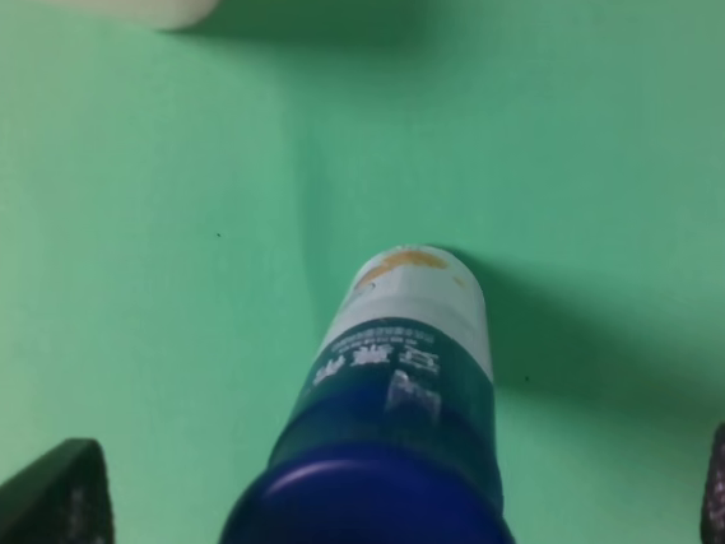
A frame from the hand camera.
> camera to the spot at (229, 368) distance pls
11.4 inches
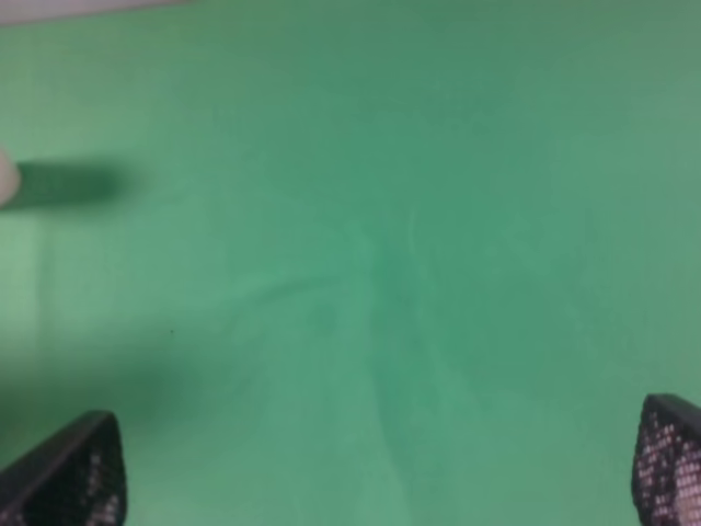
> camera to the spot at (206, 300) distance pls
16.5 inches
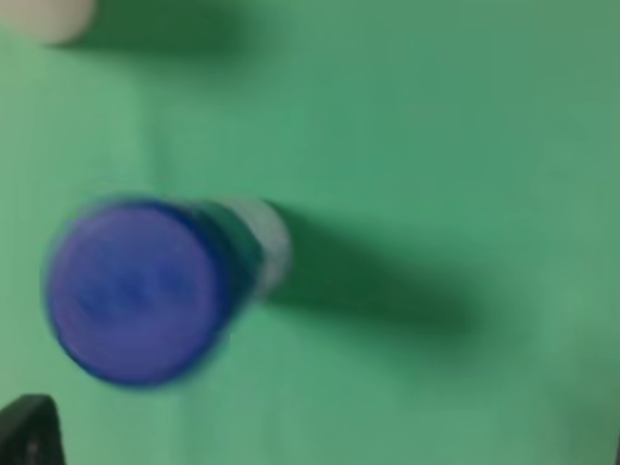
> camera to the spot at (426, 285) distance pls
13.6 inches
